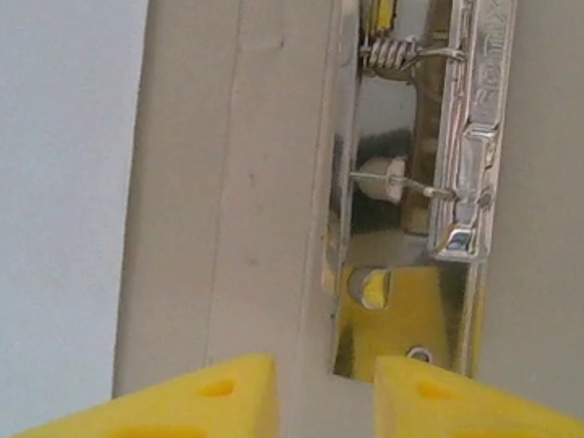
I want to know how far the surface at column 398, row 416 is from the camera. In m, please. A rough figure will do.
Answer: Around 0.07 meters
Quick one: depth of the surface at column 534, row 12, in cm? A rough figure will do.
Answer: Around 13 centimeters
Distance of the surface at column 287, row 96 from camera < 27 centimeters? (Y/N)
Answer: Y
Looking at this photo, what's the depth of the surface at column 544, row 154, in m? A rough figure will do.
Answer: Around 0.13 meters
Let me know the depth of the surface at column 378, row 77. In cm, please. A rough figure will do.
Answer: Around 13 centimeters
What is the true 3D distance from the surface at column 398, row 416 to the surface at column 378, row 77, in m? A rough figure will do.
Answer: Around 0.07 meters
